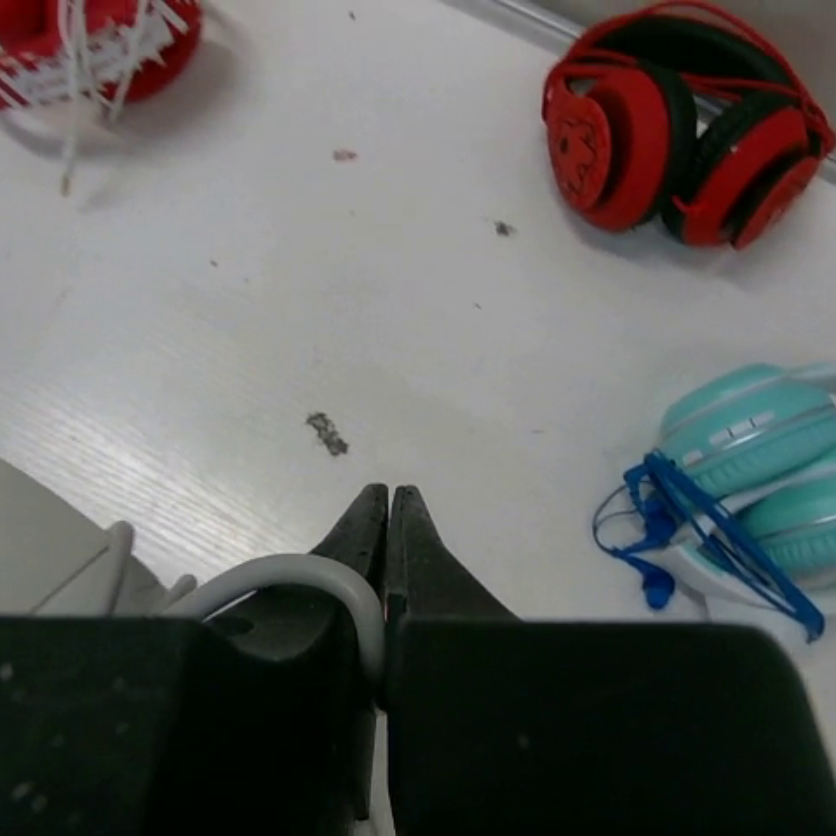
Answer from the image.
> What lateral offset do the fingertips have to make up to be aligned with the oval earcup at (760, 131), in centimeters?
Right by 18.2 cm.
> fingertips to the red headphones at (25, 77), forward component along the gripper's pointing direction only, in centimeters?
Around 28.6 cm.
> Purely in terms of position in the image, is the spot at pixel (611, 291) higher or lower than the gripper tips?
Higher.
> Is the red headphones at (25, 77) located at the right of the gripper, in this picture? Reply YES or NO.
NO.
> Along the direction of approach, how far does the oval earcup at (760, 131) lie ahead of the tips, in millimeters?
Around 258 mm.
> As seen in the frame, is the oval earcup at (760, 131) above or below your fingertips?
Above.
